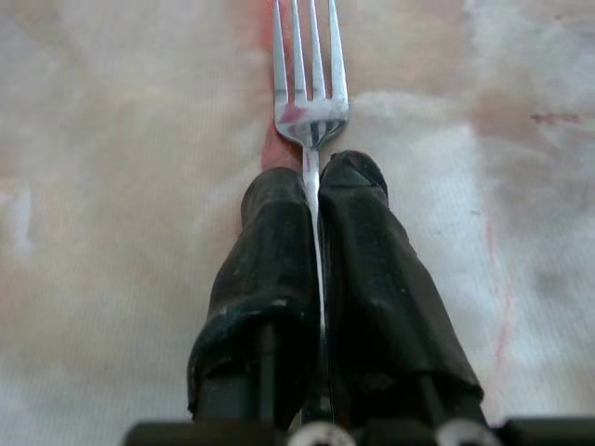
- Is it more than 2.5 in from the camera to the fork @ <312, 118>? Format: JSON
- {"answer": true}
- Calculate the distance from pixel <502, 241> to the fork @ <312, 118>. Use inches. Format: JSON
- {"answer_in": 2.6}
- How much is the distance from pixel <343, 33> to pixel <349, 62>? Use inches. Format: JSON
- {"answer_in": 0.5}
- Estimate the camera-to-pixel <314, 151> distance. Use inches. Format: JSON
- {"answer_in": 4.5}
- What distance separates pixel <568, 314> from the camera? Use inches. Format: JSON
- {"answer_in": 3.3}
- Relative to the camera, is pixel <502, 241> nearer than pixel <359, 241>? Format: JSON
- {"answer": false}
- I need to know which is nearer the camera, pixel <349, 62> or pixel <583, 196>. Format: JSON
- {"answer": "pixel <583, 196>"}
